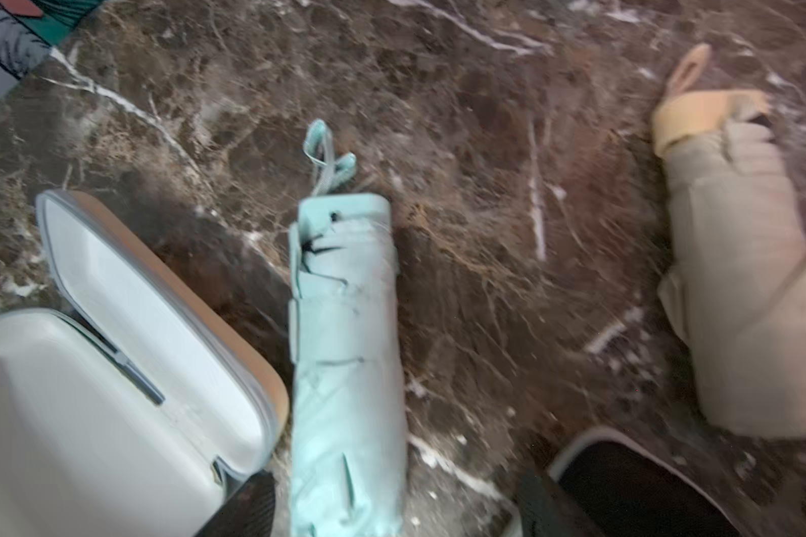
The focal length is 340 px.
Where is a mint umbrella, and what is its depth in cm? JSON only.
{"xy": [347, 370], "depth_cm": 16.3}
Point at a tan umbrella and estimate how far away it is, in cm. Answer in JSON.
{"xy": [751, 297], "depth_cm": 15.3}
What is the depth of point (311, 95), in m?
0.238
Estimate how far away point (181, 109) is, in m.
0.245
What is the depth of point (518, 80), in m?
0.225
